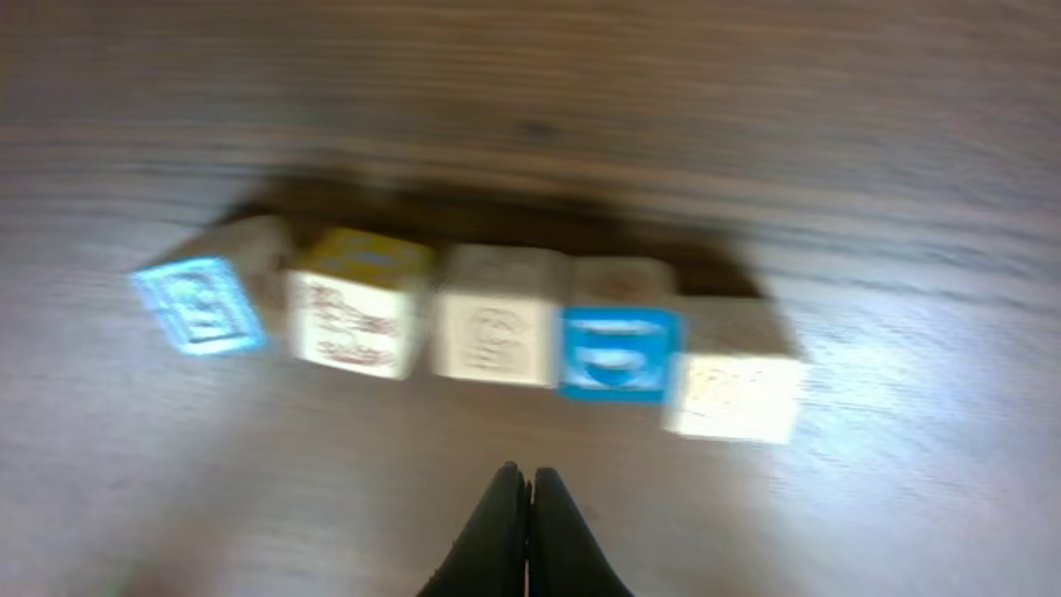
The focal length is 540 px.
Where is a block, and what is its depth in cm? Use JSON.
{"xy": [503, 291], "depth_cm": 14.3}
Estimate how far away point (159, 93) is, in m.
0.153
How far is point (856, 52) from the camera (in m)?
0.128
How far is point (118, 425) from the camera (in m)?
0.226
